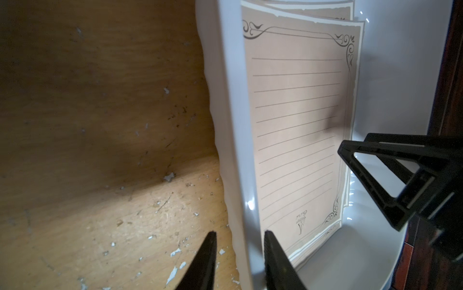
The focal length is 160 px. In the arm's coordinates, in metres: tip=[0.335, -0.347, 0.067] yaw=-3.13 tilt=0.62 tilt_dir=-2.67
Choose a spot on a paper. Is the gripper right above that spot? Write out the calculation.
Paper: pixel (302, 51)
Spot straight below the gripper: (237, 238)
Offset right in the image: about 0.090 m
Offset up in the image: about 0.116 m
Image right, in the arm's axes = (cos(yaw), sin(yaw)) = (cos(-3.13), sin(-3.13)) = (-1.000, -0.012)
Image up, in the arm's axes = (-sin(yaw), cos(yaw)) = (0.012, -1.000)
Move = offset right * image right + offset up * image up = 0.090 * (-1.000, -0.012) + 0.116 * (0.012, -1.000) = (-0.089, -0.117) m
Target = tip + move = (0.335, -0.347) + (-0.089, -0.117) = (0.246, -0.464) m
Length of the move = sqrt((-0.089)^2 + (-0.117)^2) = 0.147 m
Lined up (within 0.02 m)? 0.147 >= 0.02, so no
